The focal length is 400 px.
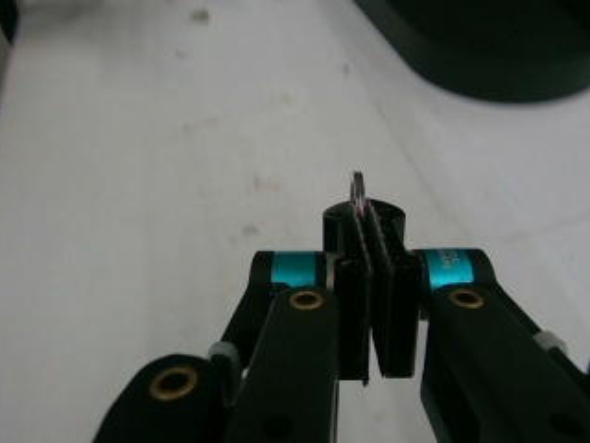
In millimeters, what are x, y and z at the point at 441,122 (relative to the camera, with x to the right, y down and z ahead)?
(91, -61, 242)

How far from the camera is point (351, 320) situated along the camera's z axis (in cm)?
7.9

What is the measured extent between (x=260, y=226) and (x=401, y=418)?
11.5 centimetres

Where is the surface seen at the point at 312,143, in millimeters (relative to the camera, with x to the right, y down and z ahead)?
(11, -49, 249)

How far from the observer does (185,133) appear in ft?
0.89

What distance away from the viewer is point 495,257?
0.19 m

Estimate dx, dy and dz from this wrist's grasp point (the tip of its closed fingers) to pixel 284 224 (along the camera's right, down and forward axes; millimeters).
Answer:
(-21, -5, 106)

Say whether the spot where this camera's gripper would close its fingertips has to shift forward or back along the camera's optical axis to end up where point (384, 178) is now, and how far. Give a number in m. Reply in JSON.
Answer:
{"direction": "forward", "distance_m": 0.113}

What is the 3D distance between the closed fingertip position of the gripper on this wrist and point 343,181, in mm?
120

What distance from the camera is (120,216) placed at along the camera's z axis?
23.9 cm

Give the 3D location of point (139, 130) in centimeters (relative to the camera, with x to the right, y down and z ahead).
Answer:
(-10.7, -6.3, 28.1)

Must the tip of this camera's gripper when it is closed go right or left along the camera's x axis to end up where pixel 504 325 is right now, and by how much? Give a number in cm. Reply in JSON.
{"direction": "right", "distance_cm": 1.7}

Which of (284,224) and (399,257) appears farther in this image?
(284,224)

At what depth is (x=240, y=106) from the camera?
11.00 inches

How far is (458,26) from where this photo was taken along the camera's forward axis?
11.63 inches

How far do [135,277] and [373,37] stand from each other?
23.9 centimetres

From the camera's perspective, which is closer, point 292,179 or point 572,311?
point 572,311

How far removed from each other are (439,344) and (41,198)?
267 mm

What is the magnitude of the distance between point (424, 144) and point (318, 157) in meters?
0.06

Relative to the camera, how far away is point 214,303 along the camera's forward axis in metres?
0.20

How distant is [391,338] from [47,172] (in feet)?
0.89

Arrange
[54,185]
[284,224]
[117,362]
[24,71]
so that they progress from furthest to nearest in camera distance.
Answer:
[24,71], [54,185], [284,224], [117,362]

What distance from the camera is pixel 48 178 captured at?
0.878ft

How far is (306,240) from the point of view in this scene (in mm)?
209

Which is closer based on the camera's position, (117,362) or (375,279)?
(375,279)

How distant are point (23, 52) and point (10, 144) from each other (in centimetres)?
12.7

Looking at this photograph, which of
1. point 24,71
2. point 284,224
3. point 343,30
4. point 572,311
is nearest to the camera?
point 572,311
